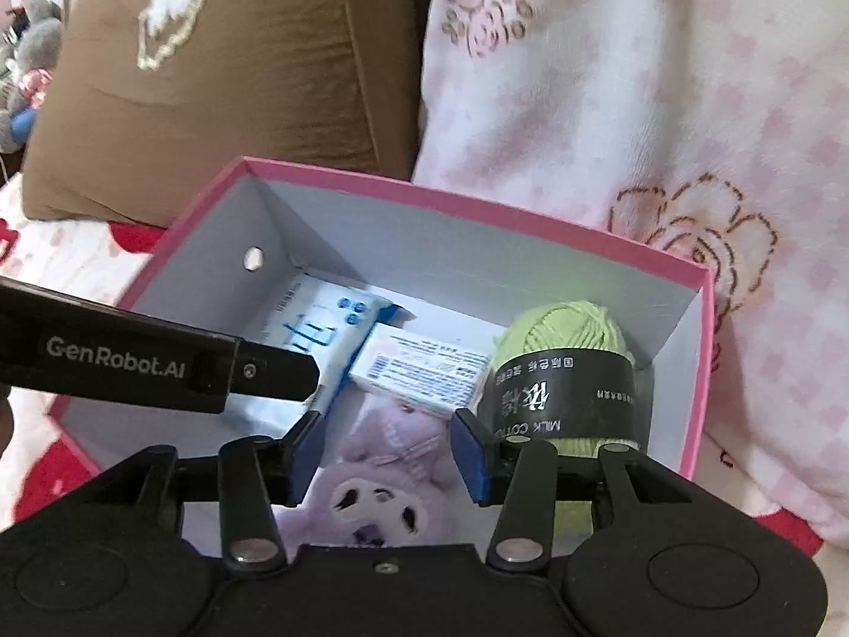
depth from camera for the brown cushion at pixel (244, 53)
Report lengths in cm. 26.6 cm
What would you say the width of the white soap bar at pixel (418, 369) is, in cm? 4.2 cm
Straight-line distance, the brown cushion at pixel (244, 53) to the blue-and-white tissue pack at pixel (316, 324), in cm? 20.0 cm
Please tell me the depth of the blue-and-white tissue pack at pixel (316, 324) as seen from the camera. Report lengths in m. 0.291 m
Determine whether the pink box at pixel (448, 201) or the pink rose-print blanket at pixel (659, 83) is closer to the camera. The pink rose-print blanket
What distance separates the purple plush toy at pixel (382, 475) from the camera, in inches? 8.6 in
